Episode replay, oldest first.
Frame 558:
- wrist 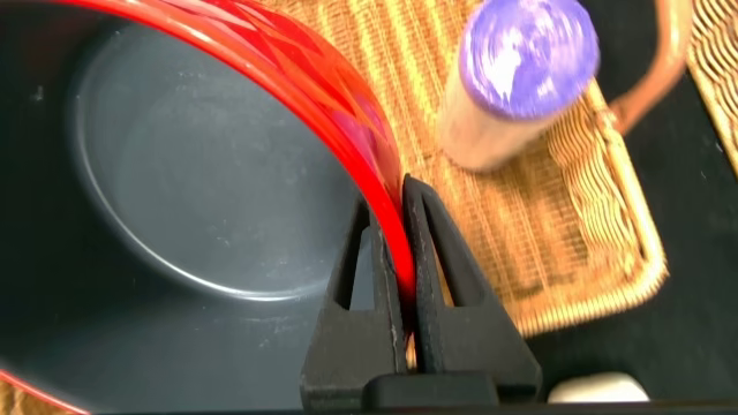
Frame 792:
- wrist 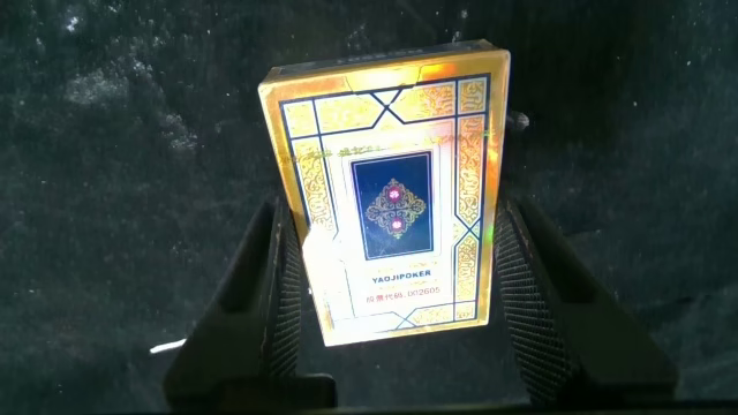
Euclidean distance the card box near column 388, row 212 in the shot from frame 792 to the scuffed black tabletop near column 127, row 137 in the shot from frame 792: 7.6 centimetres
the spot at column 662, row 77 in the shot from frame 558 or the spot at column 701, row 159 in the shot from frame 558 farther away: the spot at column 701, row 159 in the shot from frame 558
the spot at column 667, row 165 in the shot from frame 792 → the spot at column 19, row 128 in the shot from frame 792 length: 19.5 centimetres
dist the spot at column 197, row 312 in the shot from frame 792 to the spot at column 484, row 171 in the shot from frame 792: 11.2 centimetres
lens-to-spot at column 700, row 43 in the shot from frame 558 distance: 26.8 centimetres
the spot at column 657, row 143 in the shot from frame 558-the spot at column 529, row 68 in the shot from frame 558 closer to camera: the spot at column 529, row 68 in the shot from frame 558
